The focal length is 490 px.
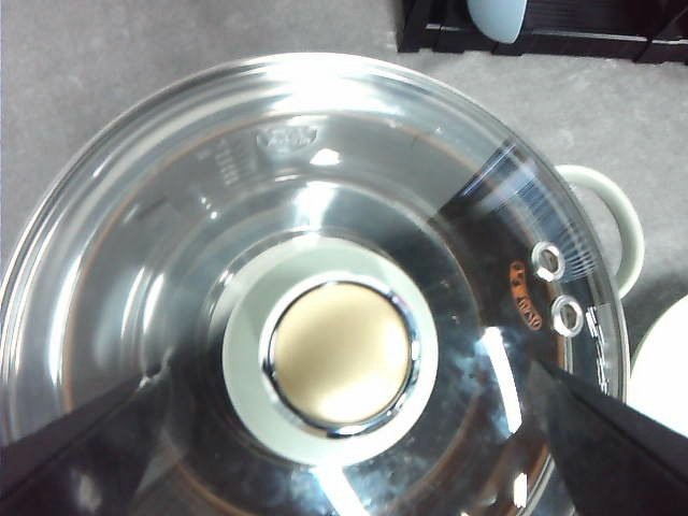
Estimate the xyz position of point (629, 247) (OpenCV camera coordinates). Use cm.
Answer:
(13.0, -0.5, 23.5)

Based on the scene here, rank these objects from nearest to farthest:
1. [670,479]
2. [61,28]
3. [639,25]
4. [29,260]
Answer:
1. [670,479]
2. [29,260]
3. [61,28]
4. [639,25]

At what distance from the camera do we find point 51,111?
32.8cm

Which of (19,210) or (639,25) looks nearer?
(19,210)

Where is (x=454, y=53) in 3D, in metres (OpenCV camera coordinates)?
(0.073, -0.156, 0.374)

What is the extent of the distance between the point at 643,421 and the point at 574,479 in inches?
0.87

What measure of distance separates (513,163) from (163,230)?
0.158m

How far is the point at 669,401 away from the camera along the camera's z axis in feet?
1.137

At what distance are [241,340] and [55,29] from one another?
311mm

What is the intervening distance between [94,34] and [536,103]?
32.4 cm

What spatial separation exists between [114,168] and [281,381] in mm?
118

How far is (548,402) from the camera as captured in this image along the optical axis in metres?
0.103

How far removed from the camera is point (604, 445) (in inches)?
3.38

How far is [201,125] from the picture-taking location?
20.1cm

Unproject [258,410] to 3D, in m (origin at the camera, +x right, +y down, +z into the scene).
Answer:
(-0.031, 0.048, 0.152)

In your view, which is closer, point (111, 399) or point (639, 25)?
point (111, 399)

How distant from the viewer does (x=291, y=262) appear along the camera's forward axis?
15.2 cm

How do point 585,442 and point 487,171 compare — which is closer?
point 585,442

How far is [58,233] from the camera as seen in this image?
0.187 meters

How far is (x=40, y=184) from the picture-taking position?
1.049 ft

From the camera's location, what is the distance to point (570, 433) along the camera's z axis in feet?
0.318

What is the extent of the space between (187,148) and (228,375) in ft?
0.327

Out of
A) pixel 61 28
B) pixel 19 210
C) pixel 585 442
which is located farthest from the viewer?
pixel 61 28
